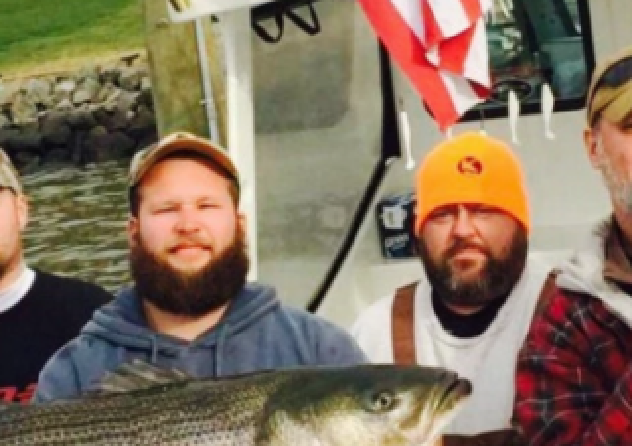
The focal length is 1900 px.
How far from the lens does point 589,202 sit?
7692mm

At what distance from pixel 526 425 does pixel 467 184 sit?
0.71 m

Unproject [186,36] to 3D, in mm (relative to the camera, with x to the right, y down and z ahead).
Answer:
(-627, -904, 9285)

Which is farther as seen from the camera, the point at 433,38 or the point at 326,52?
the point at 326,52

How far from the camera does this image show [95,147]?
3300 cm

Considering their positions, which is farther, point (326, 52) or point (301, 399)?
point (326, 52)

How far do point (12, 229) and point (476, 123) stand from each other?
3.19 meters

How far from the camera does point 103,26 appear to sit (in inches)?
1590

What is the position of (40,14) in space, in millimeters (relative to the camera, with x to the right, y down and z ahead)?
(-6098, -4604, 42421)

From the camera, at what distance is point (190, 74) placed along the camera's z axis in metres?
9.27

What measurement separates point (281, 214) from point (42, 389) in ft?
11.9

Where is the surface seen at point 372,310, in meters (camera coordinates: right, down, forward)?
(0.13, 0.21, 4.54)

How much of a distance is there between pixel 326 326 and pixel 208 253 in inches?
12.3

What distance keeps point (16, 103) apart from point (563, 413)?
3129 centimetres

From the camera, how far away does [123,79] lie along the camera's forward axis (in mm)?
35284

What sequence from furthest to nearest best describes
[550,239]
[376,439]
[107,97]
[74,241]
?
[107,97]
[74,241]
[550,239]
[376,439]

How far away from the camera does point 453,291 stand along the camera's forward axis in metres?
4.37

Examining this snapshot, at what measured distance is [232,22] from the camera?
727cm

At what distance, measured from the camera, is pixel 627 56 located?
411 cm

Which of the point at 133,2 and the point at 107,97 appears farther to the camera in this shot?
the point at 133,2

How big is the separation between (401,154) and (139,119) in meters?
25.1

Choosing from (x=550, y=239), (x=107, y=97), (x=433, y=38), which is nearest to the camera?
(x=433, y=38)

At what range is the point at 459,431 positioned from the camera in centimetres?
435
